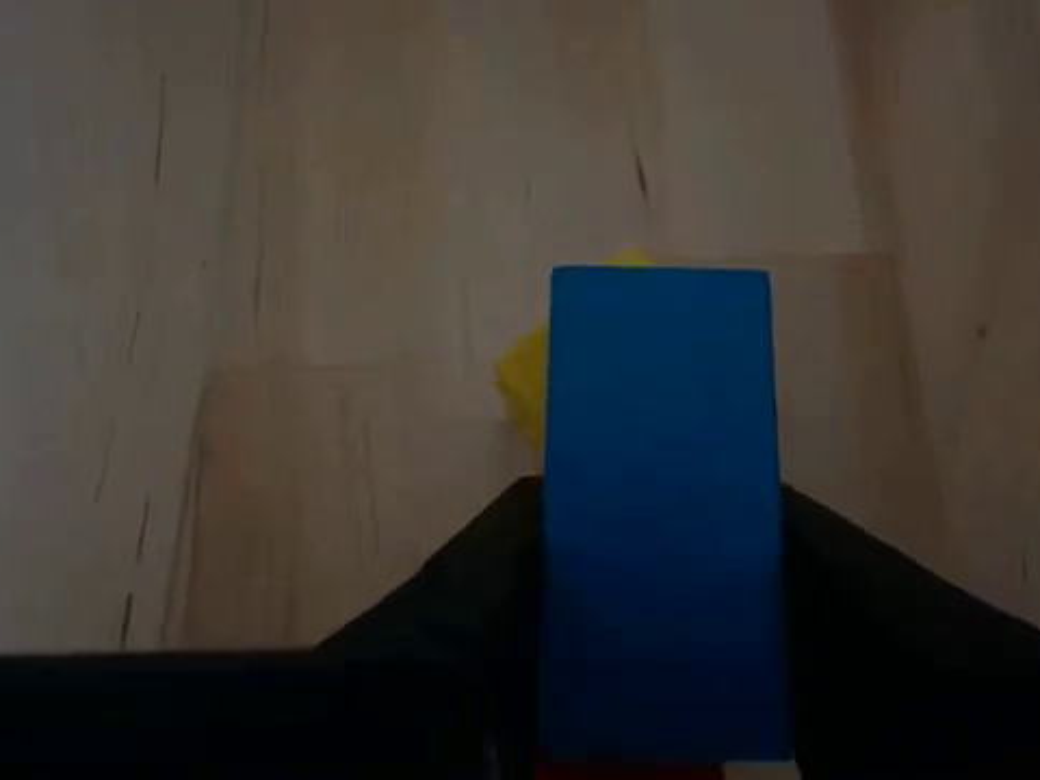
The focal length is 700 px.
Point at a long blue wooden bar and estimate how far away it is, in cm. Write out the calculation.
Pixel: (661, 499)
Endpoints: (544, 514), (781, 514)
Apparent size = 781 - 544 = 237 px
Physical size ≈ 3.0 cm
Depth = focal length * physical size / apparent size = 700 * 3.0 / 237 = 8.9 cm
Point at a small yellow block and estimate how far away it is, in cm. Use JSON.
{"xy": [523, 373], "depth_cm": 12.9}
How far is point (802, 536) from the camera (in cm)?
8.4
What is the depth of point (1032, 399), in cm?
14.2
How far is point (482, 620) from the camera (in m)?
0.064
